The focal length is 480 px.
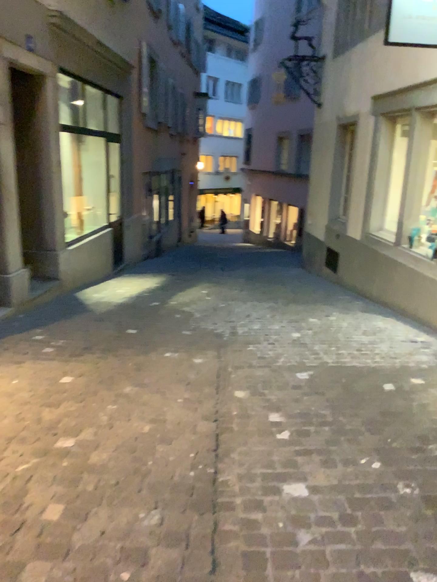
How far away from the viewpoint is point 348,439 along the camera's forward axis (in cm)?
267

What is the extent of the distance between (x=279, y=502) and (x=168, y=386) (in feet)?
4.56

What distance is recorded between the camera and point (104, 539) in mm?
1807

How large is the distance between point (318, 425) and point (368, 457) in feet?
1.36

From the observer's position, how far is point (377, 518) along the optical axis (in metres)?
1.98

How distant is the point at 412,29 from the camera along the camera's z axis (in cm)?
426

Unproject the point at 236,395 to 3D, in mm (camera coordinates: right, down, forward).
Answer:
(129, 748, 3240)

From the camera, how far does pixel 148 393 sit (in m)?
3.17

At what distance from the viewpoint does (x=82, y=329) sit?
15.1ft

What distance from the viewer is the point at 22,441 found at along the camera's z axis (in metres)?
2.46

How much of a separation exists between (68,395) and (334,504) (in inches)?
69.5

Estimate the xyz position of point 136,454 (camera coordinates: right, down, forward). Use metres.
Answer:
(-0.40, 0.85, 2.40)

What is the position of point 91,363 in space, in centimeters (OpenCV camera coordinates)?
(-96, 60, 366)

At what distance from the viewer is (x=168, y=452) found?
8.01 ft

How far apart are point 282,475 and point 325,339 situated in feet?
8.11

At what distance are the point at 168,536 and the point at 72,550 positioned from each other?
0.35 metres

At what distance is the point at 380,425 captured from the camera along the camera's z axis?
2824 millimetres

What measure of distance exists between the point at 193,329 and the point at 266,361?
1.14 meters
